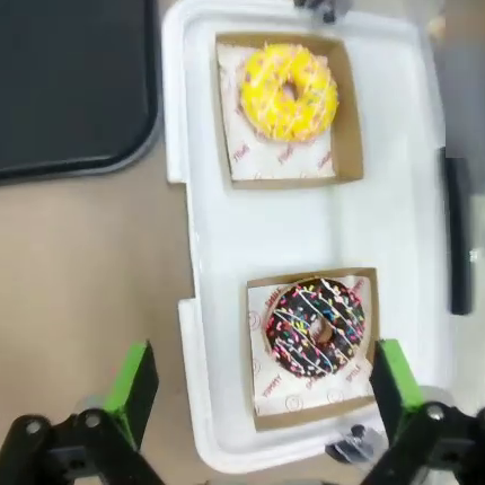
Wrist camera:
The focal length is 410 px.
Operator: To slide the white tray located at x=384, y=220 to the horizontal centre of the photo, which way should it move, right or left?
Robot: Left.
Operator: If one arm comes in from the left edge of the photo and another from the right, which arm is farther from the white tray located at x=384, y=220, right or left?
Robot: Left.
